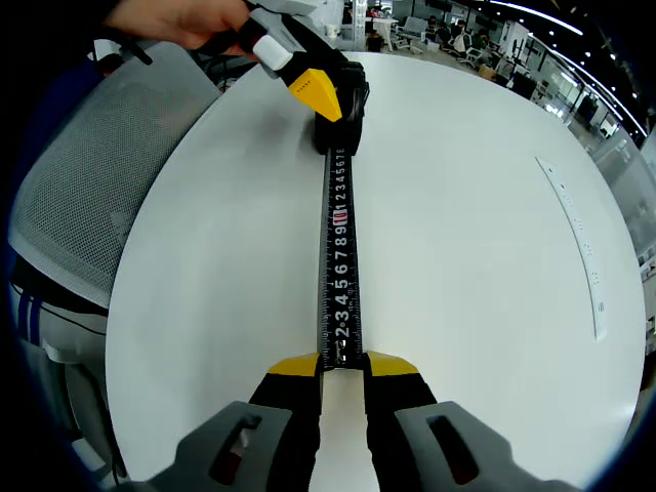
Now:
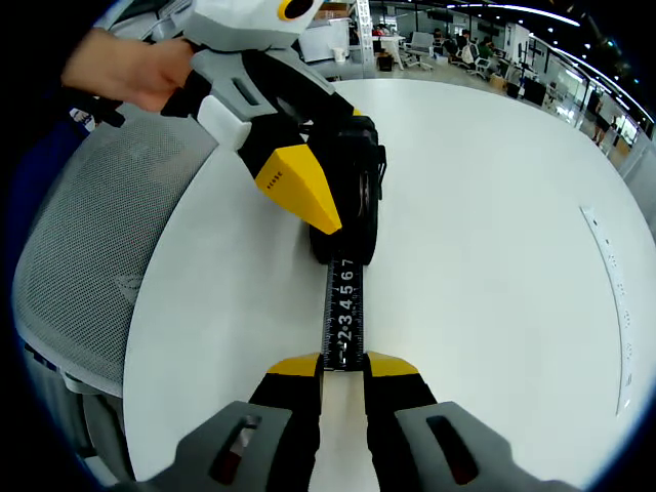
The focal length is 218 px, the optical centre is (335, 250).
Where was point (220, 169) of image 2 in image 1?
[227, 112]
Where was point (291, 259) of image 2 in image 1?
[294, 161]
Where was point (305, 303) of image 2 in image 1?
[306, 186]
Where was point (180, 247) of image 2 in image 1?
[191, 166]
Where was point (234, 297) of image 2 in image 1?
[244, 189]
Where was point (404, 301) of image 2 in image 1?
[382, 186]
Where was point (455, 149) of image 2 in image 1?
[426, 105]
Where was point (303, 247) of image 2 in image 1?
[304, 154]
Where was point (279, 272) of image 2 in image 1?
[284, 169]
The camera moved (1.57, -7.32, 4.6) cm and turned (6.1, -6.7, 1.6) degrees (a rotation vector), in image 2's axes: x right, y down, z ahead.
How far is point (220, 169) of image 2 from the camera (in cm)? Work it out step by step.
Same point in image 1: (227, 112)
Lens distortion: too large to triangulate
Depth by eye ≈ 26.7 cm
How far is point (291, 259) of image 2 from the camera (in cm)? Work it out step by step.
Same point in image 1: (294, 161)
Lens distortion: too large to triangulate
Depth by eye ≈ 16.9 cm
